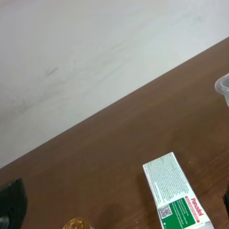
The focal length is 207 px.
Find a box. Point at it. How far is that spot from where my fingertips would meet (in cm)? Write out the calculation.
Where the fingertips would meet: at (126, 187), depth ≈ 9.5 cm
Box: at (174, 194), depth ≈ 25.2 cm
Ahead = object depth − fingertip depth = 25.2 − 9.5 = 15.7 cm
Right of the fingertips ≈ 5.8 cm
Down from the fingertips ≈ 6.4 cm
Straight-line distance = √(ahead² + right² + down²) = √(15.7² + 5.8² + 6.4²) = 17.9 cm
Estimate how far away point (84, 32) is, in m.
0.55
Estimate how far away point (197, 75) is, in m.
0.54
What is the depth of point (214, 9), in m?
0.61
